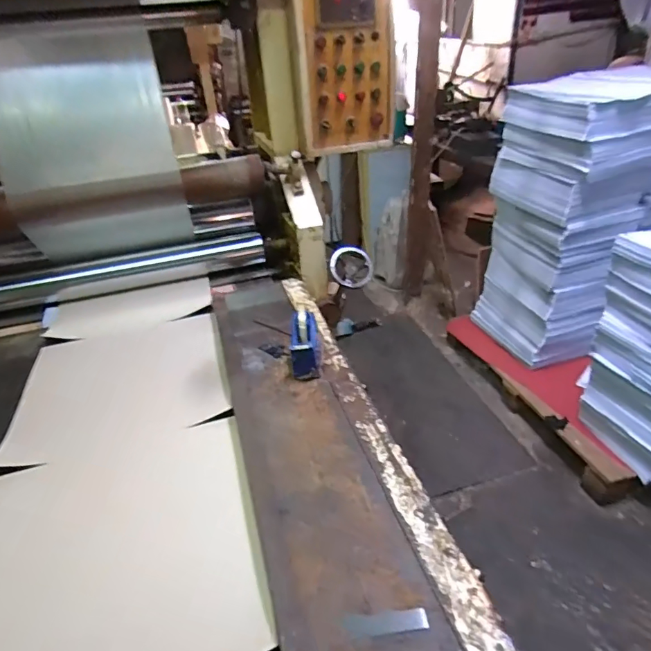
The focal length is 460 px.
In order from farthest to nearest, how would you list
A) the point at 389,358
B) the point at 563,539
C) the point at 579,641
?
the point at 389,358 → the point at 563,539 → the point at 579,641

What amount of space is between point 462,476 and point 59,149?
1.691m

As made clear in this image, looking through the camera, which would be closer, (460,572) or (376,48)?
(460,572)

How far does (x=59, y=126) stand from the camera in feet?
4.143

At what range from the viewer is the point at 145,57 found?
123.5 cm

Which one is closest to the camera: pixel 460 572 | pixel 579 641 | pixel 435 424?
pixel 460 572

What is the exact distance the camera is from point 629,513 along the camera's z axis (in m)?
1.575

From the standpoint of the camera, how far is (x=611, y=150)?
1.549 m

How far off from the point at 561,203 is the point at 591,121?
29.4 centimetres

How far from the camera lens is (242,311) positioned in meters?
1.311

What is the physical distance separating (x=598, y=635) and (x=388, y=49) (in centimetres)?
173.0

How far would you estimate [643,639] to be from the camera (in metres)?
1.259

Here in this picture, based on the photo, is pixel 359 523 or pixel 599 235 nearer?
pixel 359 523

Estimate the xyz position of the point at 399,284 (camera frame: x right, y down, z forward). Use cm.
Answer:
(46.3, -25.6, 287.5)

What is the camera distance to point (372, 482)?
77.4cm

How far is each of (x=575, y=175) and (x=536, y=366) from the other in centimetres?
84.5

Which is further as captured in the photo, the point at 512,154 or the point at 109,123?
the point at 512,154

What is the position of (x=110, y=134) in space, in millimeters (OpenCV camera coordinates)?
(-621, -553, 1336)

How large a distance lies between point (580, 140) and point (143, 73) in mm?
1384

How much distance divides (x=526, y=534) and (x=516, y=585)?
19.1cm

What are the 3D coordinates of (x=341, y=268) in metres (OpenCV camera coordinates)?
(0.048, -0.168, 1.361)

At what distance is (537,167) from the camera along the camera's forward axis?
1.797 metres

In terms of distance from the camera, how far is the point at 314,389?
997 millimetres
